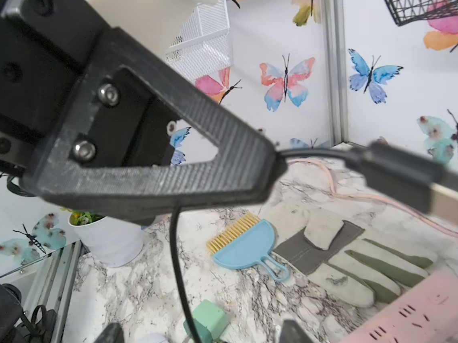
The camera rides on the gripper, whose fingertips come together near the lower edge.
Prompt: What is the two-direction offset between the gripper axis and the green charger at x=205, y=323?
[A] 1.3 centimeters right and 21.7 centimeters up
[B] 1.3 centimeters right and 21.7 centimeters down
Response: B

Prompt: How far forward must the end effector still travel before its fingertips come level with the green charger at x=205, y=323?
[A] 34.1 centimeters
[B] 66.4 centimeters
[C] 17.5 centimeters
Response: C

